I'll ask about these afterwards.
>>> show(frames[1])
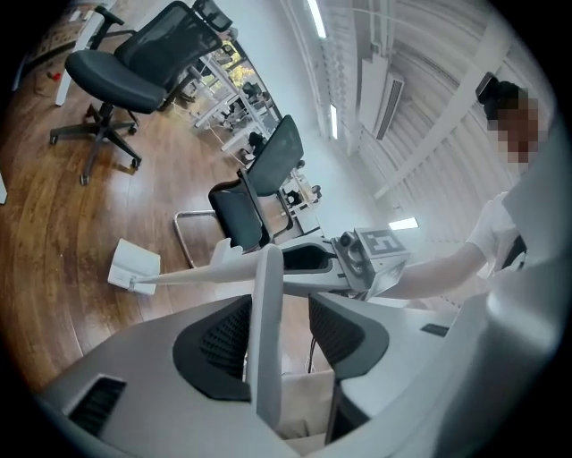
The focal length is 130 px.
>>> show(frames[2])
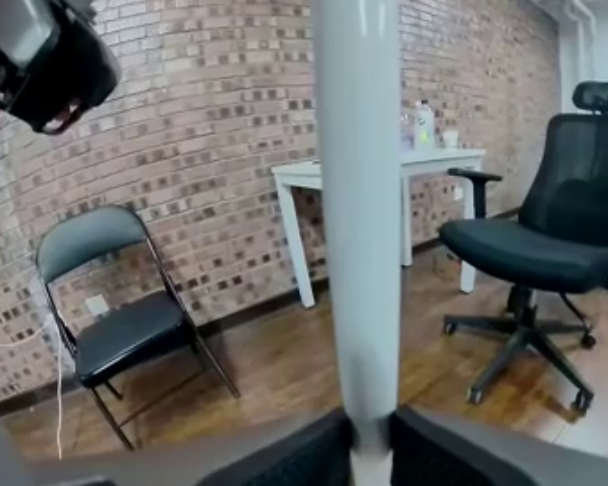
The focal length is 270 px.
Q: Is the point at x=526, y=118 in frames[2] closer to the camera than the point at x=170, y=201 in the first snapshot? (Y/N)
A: N
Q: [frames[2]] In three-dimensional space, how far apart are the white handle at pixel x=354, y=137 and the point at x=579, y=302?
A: 164 cm
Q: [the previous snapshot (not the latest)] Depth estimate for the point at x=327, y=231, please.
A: 422 cm
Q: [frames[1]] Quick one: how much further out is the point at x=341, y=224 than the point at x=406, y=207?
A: 128 cm
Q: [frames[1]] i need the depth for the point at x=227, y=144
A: 192 cm
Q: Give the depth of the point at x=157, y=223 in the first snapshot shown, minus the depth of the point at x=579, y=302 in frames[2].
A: -23 cm
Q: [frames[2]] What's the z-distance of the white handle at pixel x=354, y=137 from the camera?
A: 6 cm
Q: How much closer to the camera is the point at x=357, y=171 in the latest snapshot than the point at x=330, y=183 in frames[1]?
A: 420 cm
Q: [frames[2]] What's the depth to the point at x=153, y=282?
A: 127 cm
